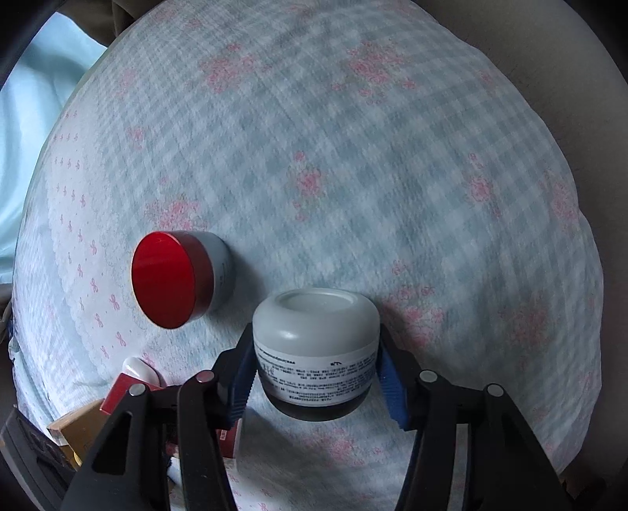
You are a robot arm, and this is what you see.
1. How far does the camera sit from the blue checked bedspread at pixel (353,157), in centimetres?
11.6 cm
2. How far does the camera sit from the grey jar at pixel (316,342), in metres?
0.077 m
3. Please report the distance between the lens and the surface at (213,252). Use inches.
4.8 in
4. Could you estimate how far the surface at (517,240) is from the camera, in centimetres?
10.3 cm
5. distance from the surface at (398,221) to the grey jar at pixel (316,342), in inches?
2.9 in
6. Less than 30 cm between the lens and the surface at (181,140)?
Yes
